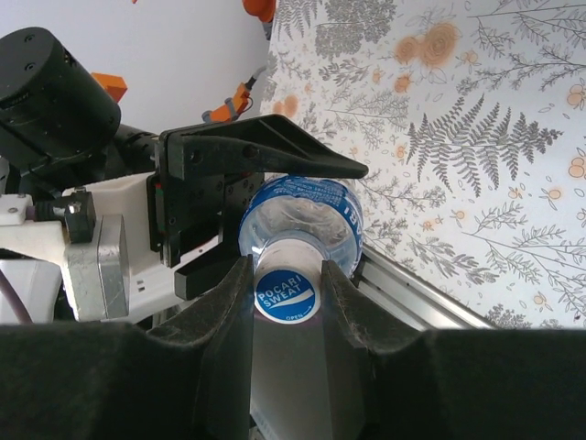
closer to camera: the point at 109,123 or the point at 410,265?
point at 109,123

Is it the case that the cap at 286,295 is closer to the camera than the point at 243,31? Return a boolean.
True

If you measured straight from the point at 401,142 to the cap at 286,295 with a ruler, what would you get in inches?
13.7

Quick one: depth of the point at 401,142 in inches?
17.3

what is distance of the point at 265,34 to the camera
In inches, please.
28.7

So how far away from us is the point at 278,138 in this picture in inches?
9.3

Estimate the camera's range to the point at 230,159. In inches, please.
7.9

Determine the distance from the point at 230,159 to the point at 278,138. In inches, please.
1.9

